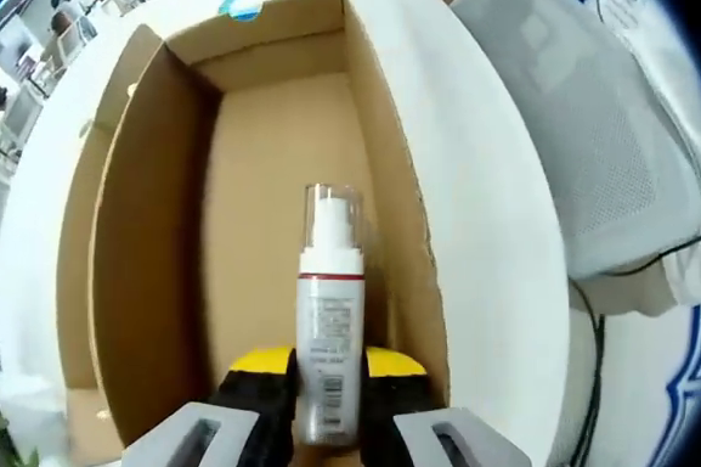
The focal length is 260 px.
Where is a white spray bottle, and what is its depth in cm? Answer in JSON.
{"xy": [328, 330], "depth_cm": 9.2}
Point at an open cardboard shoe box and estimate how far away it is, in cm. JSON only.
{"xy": [158, 226], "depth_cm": 14.6}
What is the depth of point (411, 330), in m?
0.11
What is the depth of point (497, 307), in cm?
15.5
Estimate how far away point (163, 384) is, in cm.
11.5
